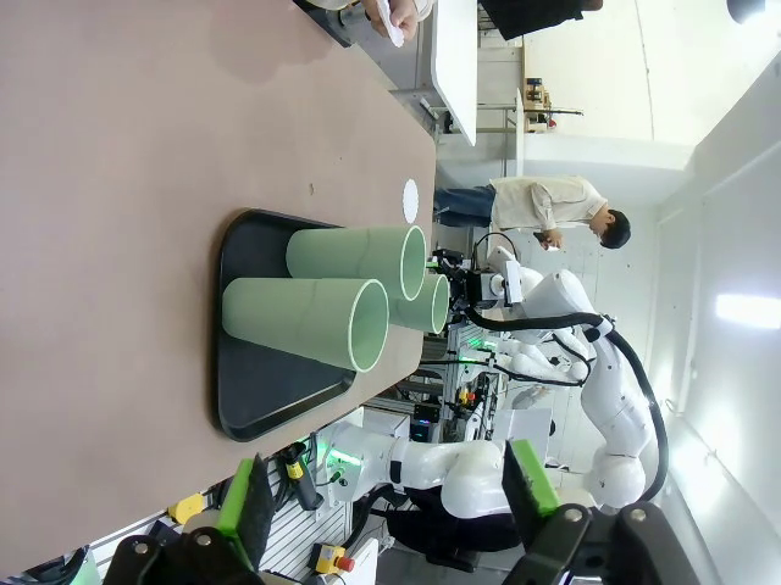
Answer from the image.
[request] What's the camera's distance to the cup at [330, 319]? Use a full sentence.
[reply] In camera coordinates, the cup at [330, 319] has a depth of 37.3 cm.
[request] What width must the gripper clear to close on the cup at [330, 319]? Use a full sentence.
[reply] The width across the cup at [330, 319] works out to 7.1 cm.
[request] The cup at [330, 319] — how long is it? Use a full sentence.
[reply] Measured end to end, the cup at [330, 319] is approximately 17.0 cm.
